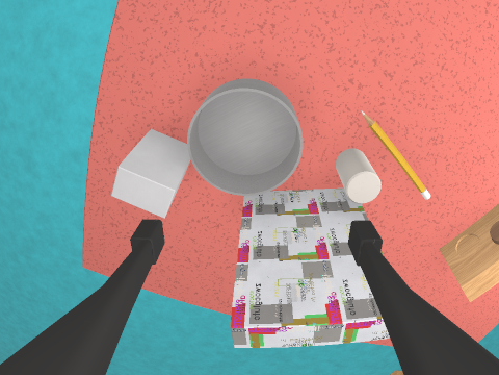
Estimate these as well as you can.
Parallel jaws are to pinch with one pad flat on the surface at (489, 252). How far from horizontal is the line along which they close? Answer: 0 deg
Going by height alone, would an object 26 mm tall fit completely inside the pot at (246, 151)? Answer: yes
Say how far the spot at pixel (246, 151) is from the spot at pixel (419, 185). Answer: 212 mm
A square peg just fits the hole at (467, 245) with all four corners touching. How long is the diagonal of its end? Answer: 38 mm
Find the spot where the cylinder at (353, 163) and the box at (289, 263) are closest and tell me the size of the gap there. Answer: 14 mm
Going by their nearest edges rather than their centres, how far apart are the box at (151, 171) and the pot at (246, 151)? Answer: 7 mm
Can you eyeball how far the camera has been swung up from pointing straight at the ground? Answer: 30 deg
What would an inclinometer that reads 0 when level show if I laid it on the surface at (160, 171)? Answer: 90 deg
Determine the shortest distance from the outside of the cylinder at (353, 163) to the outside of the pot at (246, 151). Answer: 51 mm
